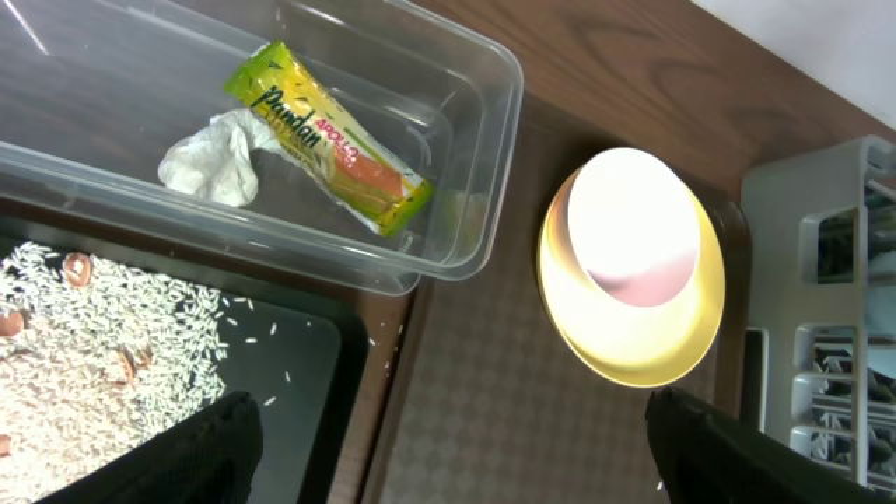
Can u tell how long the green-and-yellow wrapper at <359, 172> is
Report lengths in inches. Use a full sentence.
The maximum extent of the green-and-yellow wrapper at <359, 172> is roughly 5 in.
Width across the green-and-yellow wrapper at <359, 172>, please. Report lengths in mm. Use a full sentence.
The real-world width of the green-and-yellow wrapper at <359, 172> is close to 44 mm.
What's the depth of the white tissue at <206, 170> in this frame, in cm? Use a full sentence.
From the lens, the white tissue at <206, 170> is about 25 cm away.
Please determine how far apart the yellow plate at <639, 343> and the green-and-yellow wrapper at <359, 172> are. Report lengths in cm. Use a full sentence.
The vector from the yellow plate at <639, 343> to the green-and-yellow wrapper at <359, 172> has a length of 26 cm.
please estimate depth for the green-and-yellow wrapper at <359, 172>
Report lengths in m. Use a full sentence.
The green-and-yellow wrapper at <359, 172> sits 0.30 m from the camera.
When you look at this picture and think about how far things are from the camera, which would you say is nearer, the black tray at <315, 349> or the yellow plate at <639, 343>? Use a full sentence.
Of the black tray at <315, 349> and the yellow plate at <639, 343>, the shallower in depth is the black tray.
